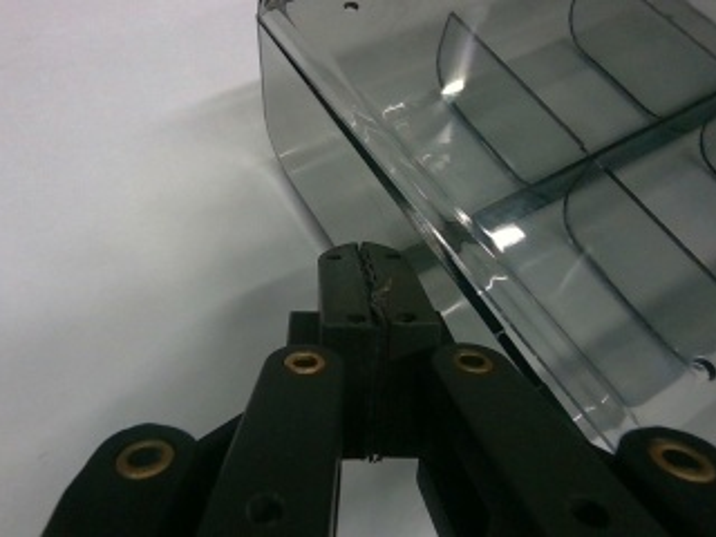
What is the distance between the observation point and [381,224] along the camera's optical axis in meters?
0.12

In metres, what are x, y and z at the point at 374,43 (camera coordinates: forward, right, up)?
(0.175, 0.006, 0.081)

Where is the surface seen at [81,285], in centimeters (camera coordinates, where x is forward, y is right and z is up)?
(12.0, -7.2, -0.4)

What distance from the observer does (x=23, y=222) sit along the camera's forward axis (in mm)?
125

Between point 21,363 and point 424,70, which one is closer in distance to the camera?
point 21,363

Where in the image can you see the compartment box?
(558, 189)

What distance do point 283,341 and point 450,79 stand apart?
0.386 ft

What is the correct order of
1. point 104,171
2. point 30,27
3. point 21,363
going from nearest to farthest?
point 21,363 → point 104,171 → point 30,27

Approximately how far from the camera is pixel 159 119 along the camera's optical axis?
146 millimetres

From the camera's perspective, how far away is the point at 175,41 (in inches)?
6.34

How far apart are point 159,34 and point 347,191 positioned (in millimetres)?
97

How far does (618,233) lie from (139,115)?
0.16 metres

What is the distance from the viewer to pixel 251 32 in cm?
16.9

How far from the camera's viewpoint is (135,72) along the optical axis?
15.3cm

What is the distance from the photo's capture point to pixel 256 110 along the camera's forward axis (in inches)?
6.00

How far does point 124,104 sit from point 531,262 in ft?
0.44

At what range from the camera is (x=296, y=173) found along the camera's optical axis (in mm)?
142

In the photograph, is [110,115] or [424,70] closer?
[110,115]
